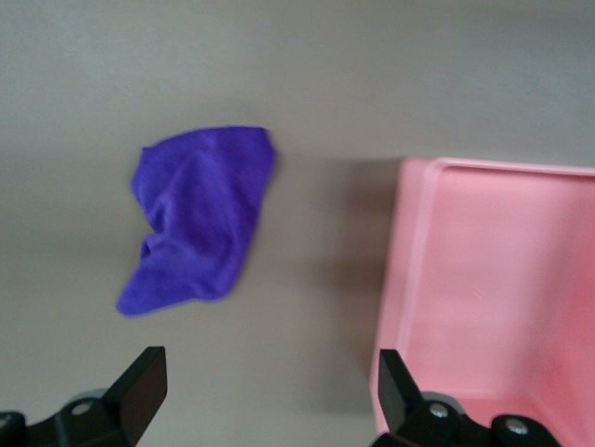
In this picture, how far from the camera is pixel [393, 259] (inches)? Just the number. 15.4
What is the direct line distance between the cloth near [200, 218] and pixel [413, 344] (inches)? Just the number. 11.5
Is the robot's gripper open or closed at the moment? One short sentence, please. The gripper is open.
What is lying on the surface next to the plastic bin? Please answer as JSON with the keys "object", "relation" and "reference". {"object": "cloth", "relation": "next to", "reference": "plastic bin"}
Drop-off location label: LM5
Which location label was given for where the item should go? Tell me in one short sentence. The item should go to the location labelled LM5.
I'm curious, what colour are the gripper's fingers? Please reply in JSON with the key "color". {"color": "black"}
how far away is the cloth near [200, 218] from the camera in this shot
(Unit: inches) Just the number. 14.7
